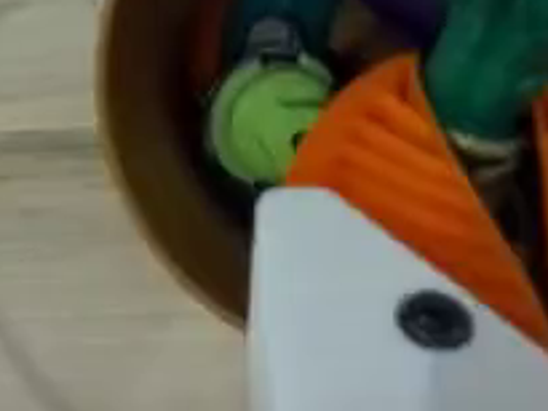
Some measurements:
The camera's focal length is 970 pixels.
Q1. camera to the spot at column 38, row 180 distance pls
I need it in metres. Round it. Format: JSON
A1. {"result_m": 0.35}

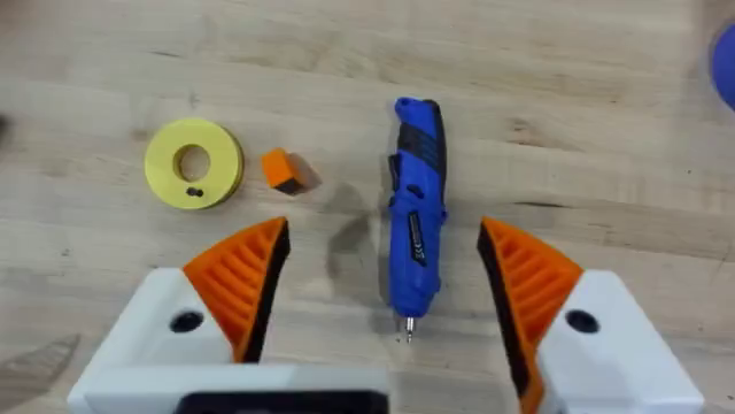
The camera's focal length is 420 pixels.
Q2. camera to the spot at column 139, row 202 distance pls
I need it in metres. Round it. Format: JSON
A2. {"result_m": 0.42}

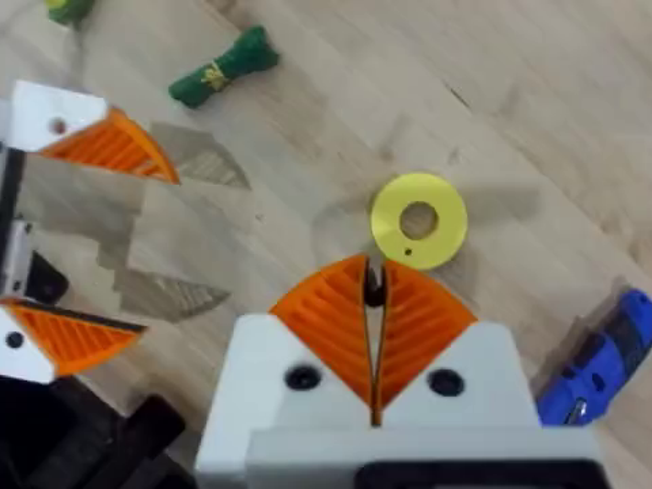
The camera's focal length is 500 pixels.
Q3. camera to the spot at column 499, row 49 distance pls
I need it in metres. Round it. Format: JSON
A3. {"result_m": 0.45}

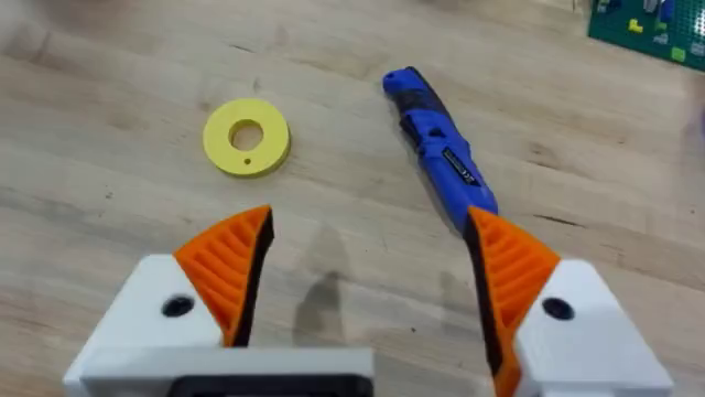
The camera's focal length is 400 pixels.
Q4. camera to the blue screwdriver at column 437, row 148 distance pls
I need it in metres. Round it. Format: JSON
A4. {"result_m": 0.37}

